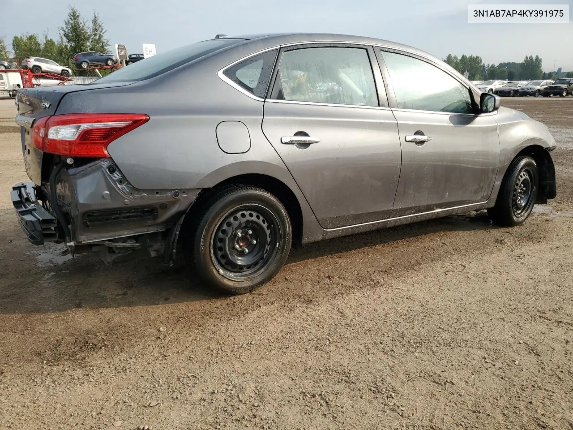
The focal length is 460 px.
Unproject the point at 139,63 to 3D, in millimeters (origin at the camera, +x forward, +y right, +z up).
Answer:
(3713, -1196, 1228)

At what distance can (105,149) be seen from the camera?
262 cm

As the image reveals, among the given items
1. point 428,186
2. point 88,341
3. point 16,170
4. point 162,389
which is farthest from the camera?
point 16,170

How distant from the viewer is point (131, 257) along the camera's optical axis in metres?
2.99

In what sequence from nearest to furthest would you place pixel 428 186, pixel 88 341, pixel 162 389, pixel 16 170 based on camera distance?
pixel 162 389 → pixel 88 341 → pixel 428 186 → pixel 16 170

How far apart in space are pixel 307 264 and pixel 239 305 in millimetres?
910

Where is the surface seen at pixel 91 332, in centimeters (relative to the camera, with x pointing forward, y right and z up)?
(278, -119, -71)

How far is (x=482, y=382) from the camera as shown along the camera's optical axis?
2.35 meters

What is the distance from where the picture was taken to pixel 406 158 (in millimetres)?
3793

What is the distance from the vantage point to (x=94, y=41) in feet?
148

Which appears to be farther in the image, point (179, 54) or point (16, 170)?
point (16, 170)

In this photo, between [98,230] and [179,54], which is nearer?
[98,230]

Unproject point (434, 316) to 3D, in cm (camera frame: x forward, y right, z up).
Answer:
(303, 98, -67)

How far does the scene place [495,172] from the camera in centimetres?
448

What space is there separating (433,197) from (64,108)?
9.90 ft

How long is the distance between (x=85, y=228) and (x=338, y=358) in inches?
65.1

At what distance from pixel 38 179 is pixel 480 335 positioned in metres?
3.03

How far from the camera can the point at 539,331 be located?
2865mm

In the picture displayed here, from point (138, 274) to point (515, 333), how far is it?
2.72 metres

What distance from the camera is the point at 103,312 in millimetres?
3023

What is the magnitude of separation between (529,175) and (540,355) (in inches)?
114

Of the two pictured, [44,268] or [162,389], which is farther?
[44,268]

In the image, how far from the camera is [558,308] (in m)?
3.15
